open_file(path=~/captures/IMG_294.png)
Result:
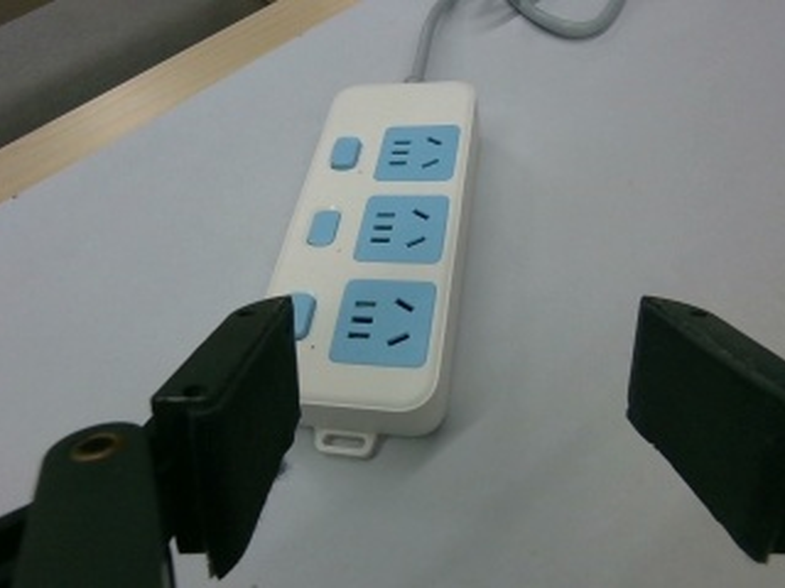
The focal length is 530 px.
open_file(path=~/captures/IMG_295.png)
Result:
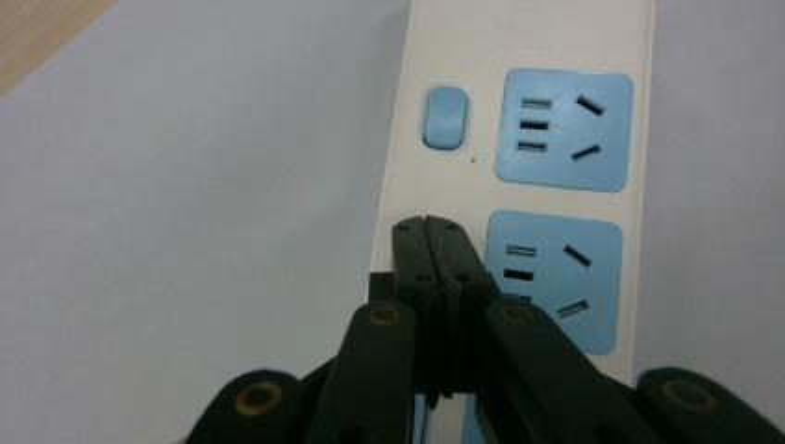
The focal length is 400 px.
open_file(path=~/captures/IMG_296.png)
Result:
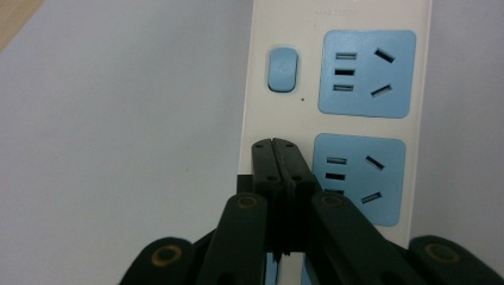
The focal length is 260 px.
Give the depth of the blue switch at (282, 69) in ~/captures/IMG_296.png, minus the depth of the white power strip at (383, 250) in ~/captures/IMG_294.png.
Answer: -9.8 cm
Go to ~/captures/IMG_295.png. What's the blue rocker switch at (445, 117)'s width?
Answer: Approximately 1.2 cm
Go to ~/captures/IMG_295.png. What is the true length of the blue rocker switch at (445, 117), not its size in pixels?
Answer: Approximately 1.9 cm
